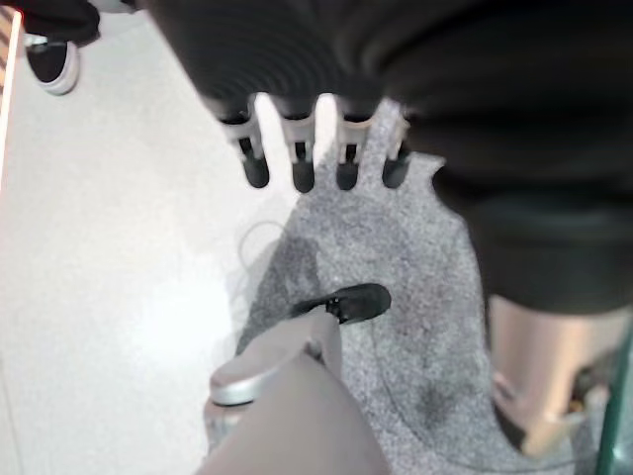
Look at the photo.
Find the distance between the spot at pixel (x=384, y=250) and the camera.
Approximately 620 millimetres
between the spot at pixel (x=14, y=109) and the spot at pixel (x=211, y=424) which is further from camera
The spot at pixel (x=14, y=109)
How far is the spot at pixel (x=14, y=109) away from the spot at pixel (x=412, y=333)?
Approximately 985 millimetres
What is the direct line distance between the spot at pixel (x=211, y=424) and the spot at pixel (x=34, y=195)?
Approximately 738 millimetres
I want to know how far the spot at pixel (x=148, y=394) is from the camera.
Approximately 603 millimetres
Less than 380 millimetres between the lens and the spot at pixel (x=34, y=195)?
No
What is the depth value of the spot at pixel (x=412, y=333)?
Approximately 594 millimetres
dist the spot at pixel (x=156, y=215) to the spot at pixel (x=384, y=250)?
Approximately 474 millimetres
